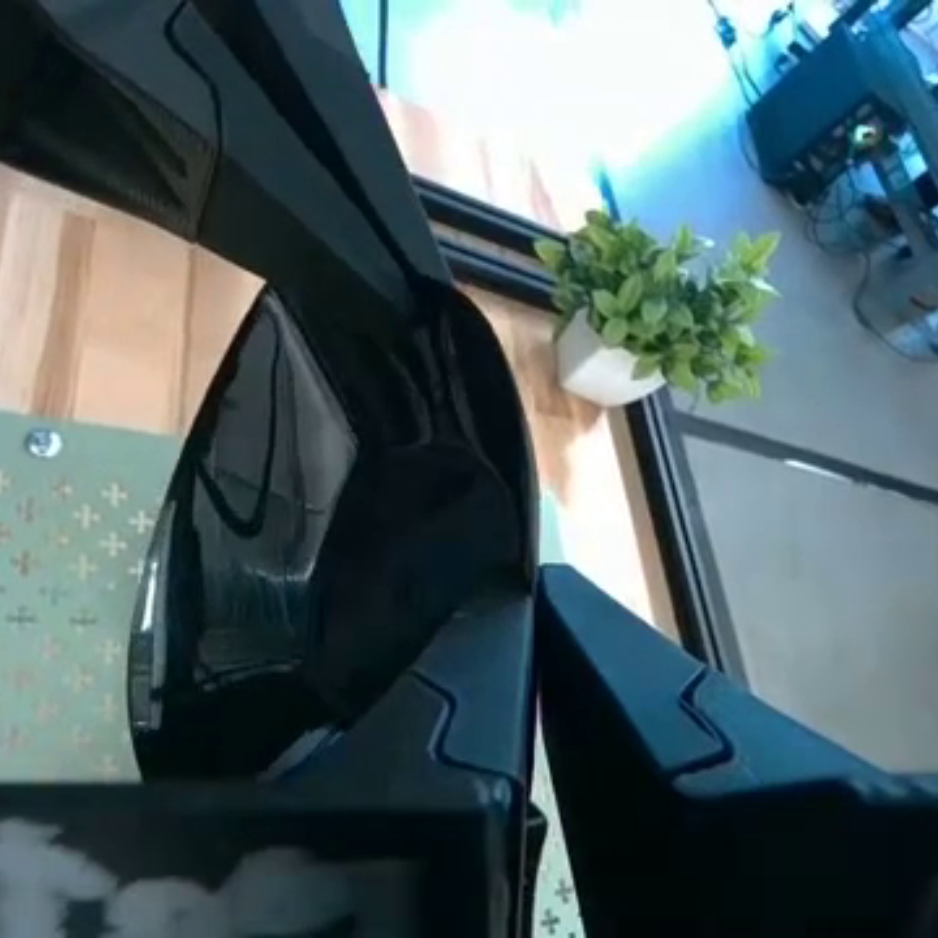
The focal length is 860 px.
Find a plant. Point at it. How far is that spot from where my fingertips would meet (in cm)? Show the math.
Where the fingertips would meet: pixel (549, 612), depth ≈ 10.9 cm
Plant: pixel (670, 313), depth ≈ 55.8 cm
Forward = object depth − fingertip depth = 55.8 − 10.9 = 44.9 cm
Right of the fingertips ≈ 12.4 cm
Down from the fingertips ≈ -11.9 cm
Distance = √(forward² + right² + down²) = √(44.9² + 12.4² + (-11.9)²) = 48.1 cm
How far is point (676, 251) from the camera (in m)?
0.576
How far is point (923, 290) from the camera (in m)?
3.277
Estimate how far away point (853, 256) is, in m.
3.524
